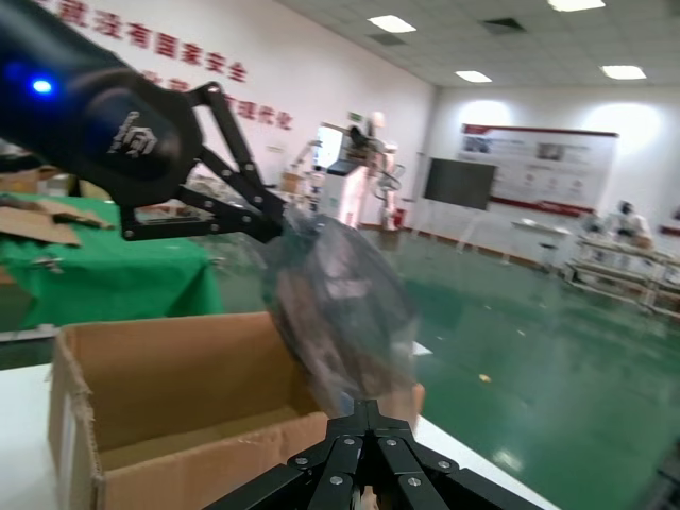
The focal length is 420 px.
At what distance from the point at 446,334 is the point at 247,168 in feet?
10.628

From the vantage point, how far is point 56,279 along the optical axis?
43.80 inches

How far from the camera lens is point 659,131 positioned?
6.046 m

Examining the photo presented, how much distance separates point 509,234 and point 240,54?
5.342 m

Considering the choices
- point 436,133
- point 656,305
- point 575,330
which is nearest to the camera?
point 575,330

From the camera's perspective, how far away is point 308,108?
288.43 inches

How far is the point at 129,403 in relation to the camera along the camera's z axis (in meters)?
0.495

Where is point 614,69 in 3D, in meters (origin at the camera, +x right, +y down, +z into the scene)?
(4.122, -2.848, 6.228)

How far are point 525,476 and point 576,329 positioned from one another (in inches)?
112.77

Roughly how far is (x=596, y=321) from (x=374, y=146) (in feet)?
10.652

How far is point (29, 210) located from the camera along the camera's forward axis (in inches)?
56.53

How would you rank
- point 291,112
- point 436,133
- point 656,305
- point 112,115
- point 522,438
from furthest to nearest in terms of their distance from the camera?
point 436,133 → point 291,112 → point 656,305 → point 522,438 → point 112,115

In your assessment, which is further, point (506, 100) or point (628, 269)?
point (506, 100)

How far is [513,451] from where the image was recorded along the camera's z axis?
1.911 m

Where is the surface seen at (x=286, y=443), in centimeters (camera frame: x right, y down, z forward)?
(-4.6, 15.4, 34.4)

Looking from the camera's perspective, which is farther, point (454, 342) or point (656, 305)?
point (656, 305)

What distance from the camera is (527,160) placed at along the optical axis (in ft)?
23.459

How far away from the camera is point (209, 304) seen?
1.427 meters

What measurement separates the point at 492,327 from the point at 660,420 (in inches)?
54.57

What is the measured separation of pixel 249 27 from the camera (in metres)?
6.426

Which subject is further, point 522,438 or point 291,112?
point 291,112

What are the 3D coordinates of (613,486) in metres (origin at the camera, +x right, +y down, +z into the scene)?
(1.182, 0.996, 1.793)

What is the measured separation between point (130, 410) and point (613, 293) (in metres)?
6.919
